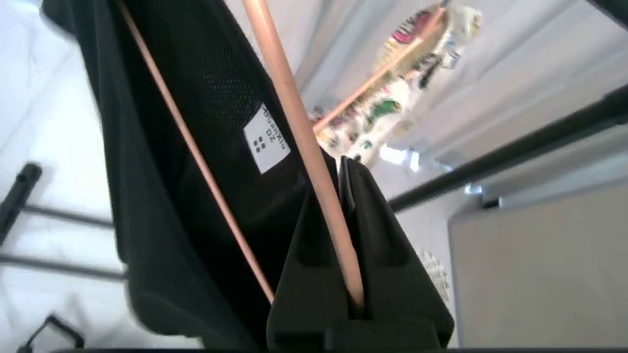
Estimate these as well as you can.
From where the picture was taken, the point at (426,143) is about 152 cm away.
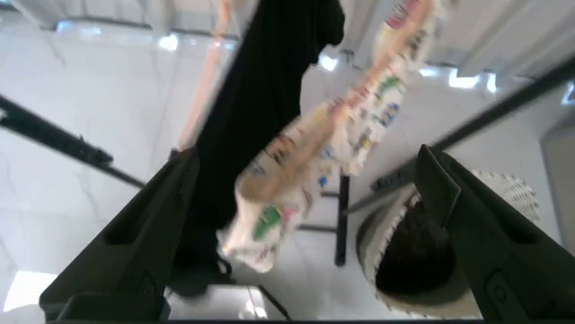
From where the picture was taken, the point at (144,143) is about 127 cm away.
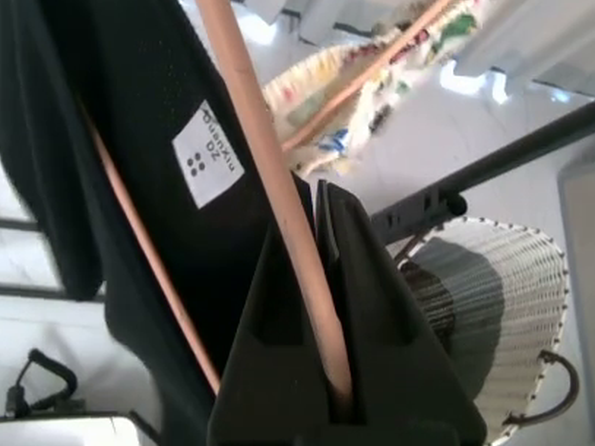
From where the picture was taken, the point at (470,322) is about 106 cm away.
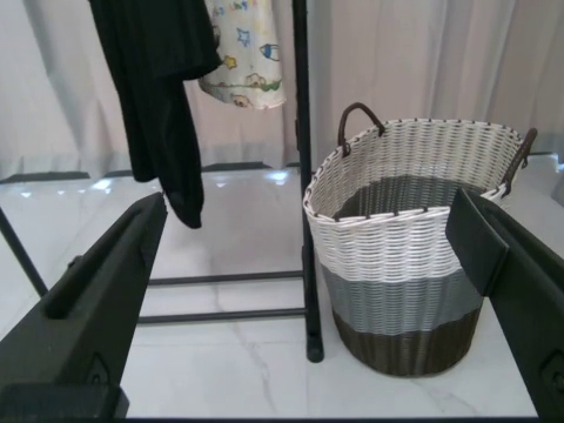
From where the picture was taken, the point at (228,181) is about 160 cm away.
